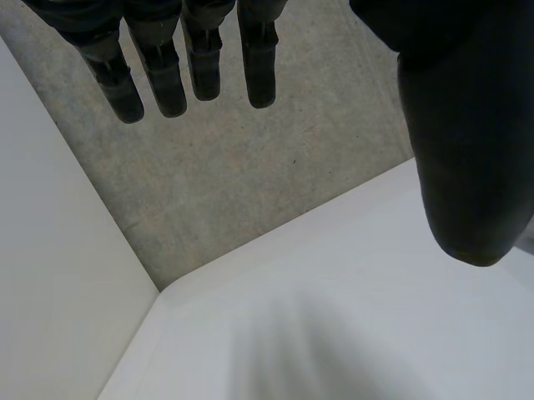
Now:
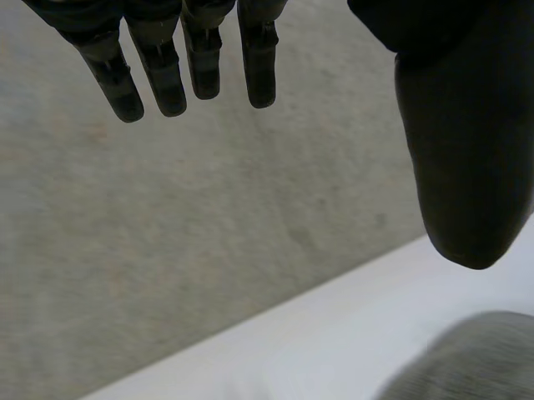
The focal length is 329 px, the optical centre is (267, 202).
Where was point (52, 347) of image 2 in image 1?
[195, 217]
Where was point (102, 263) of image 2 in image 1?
[221, 144]
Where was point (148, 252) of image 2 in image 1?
[259, 131]
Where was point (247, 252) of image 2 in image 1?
[351, 123]
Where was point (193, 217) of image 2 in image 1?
[296, 94]
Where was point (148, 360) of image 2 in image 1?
[272, 225]
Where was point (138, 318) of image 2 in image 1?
[258, 190]
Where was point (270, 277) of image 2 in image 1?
[375, 145]
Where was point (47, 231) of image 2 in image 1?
[172, 120]
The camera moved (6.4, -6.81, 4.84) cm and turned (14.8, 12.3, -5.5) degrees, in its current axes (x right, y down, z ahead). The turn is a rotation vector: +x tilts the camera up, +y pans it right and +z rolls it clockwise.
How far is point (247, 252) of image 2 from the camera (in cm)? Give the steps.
In image 1: (351, 123)
Lens distortion: small
With the camera's turn undone = (351, 123) rotated by (-14.8, -12.3, 5.5) degrees = (280, 215)
Shift in y = 215 - 252 = -37 px
Pixels from centre = 215 - 202 = 13 px
Depth = (focal length * move down - pixels from centre * move ahead) / shift = (329 * (-6.81) - 13 * 4.84) / (-37) = (-2240.49 - 62.92) / (-37) = -2303.41 / (-37) = 62.3 cm
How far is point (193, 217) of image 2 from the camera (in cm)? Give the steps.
In image 1: (296, 94)
Lens distortion: small
With the camera's turn undone = (296, 94) rotated by (-14.8, -12.3, 5.5) degrees = (231, 182)
Shift in x = 231 - 193 = 38 px
Pixels from centre = 231 - 267 = -36 px
Depth = (focal length * move right - pixels from centre * move ahead) / shift = (329 * 6.4 - (-36) * 4.84) / 38 = (2105.6 - (-174.24)) / 38 = 2279.84 / 38 = 60.0 cm
